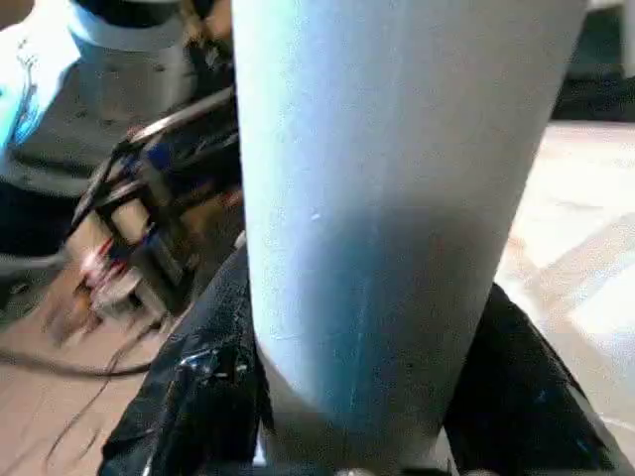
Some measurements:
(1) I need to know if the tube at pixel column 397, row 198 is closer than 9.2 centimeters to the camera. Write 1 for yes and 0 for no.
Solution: 1
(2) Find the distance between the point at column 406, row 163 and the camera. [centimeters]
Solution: 4.7
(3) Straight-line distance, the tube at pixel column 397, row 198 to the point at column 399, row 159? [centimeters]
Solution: 0.5
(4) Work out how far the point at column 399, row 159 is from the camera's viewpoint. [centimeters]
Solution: 4.7
